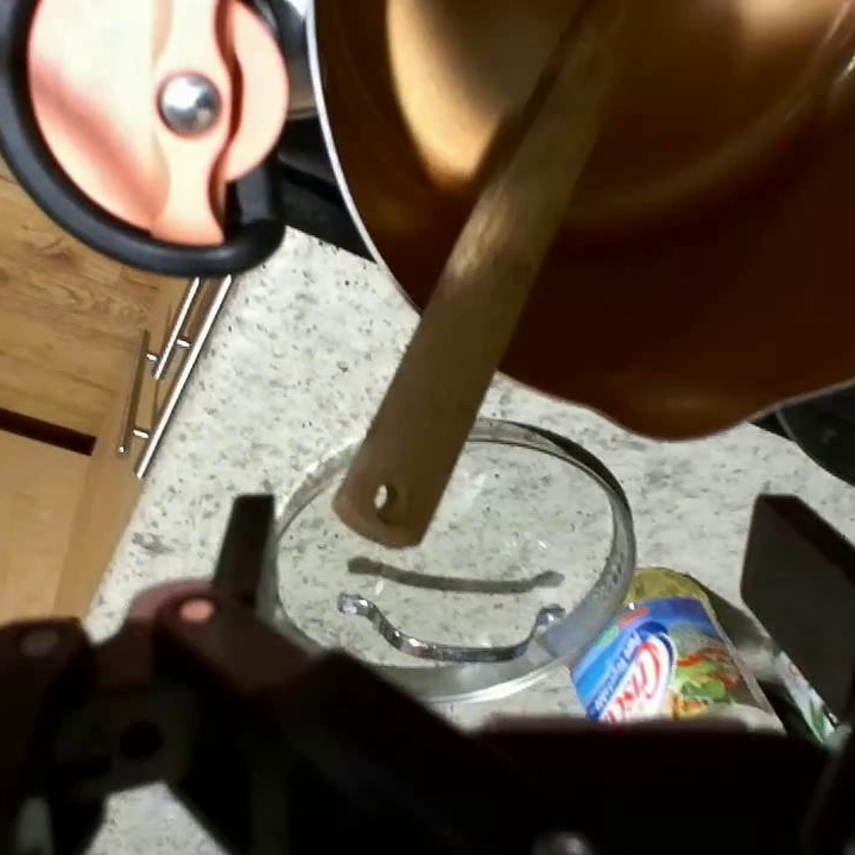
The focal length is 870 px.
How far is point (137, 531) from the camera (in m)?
0.52
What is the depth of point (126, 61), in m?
0.17
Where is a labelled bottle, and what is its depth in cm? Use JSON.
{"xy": [648, 670], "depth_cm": 51.7}
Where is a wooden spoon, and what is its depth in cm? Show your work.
Position in the image: (486, 267)
Opposite edges: (451, 250), (531, 286)
Span in the image = sqrt((531 - 451)**2 + (286 - 250)**2) = 88 px
Real span ~ 2.3 cm
Distance = focal length * real span / span in the image = 870 * 2.3 / 88 = 22.7 cm
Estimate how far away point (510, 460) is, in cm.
50.5
